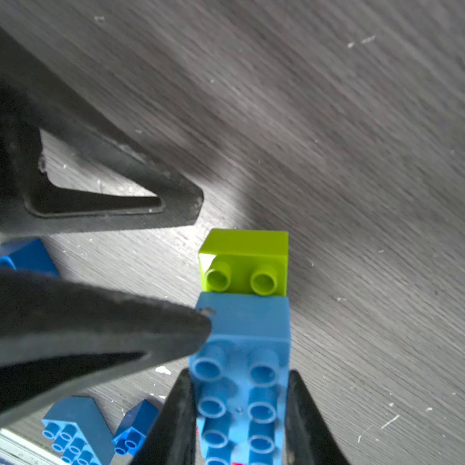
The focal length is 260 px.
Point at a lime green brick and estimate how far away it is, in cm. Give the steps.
Position in the image: (243, 257)
Opposite edges: (199, 260), (287, 264)
Size in the image = sqrt((287 - 199)^2 + (264 - 260)^2) = 88 px
True size ≈ 2.9 cm
Depth = focal length * true size / size in the image = 260 * 2.9 / 88 = 8.6 cm
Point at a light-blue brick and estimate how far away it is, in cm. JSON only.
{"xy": [240, 364], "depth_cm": 7.5}
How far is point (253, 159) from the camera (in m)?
0.113
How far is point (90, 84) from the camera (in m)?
0.110
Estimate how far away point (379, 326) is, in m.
0.138
